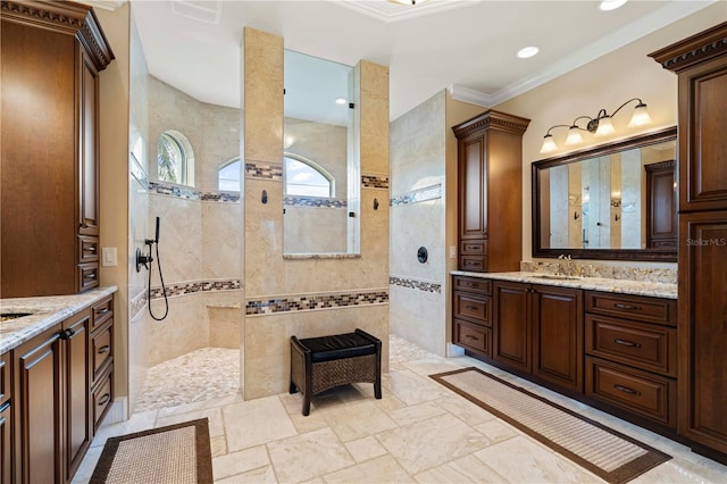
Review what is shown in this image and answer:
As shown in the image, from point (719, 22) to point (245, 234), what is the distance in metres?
3.54

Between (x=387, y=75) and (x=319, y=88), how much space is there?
658 mm

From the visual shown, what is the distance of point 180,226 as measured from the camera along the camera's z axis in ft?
11.8

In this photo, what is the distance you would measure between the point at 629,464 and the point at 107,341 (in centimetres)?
309

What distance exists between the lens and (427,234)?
379 centimetres

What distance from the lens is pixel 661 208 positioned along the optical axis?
249 cm

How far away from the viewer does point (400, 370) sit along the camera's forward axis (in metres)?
3.16

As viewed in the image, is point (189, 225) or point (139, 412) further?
point (189, 225)

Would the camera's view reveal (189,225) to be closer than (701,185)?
No

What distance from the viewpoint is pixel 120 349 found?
7.31 feet

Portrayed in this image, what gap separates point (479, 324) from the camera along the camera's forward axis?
327 cm

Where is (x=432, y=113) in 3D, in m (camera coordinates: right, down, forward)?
(0.78, -1.46, 3.75)

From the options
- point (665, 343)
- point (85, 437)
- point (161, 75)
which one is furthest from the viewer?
point (161, 75)

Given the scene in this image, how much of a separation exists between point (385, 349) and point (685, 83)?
2.80m

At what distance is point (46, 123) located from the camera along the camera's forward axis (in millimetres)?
1769

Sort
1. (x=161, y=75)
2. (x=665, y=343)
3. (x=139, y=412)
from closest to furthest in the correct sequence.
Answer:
(x=665, y=343)
(x=139, y=412)
(x=161, y=75)

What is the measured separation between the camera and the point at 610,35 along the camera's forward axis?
2.65 metres

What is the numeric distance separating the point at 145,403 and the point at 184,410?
360 mm

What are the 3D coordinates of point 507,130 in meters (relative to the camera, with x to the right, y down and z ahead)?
(1.45, -1.13, 3.34)

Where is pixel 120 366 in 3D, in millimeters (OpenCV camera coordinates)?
(-1632, 837, 2234)

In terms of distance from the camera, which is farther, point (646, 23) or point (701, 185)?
point (646, 23)

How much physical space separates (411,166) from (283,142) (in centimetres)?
189

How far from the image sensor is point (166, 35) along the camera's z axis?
262 cm
